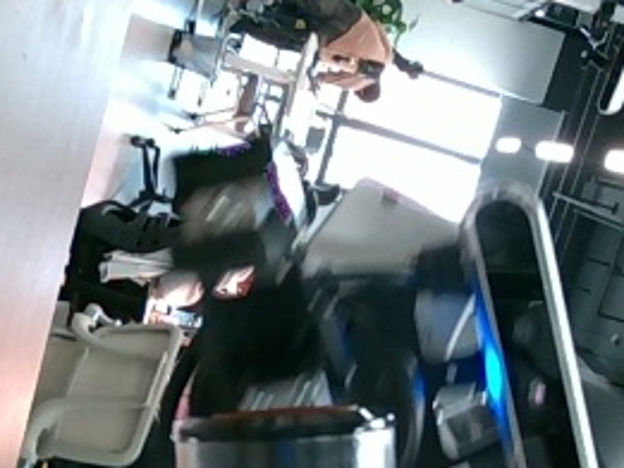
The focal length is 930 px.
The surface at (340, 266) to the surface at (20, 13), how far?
0.884 m

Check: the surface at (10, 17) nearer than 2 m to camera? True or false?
true

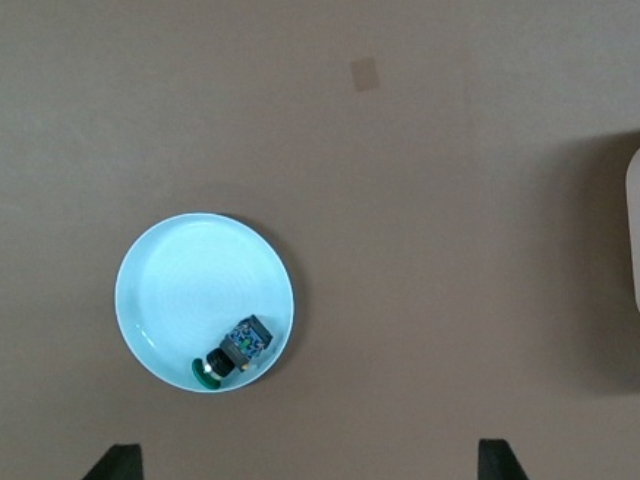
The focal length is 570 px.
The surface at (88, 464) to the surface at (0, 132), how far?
0.373 m

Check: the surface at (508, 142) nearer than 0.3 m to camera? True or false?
false

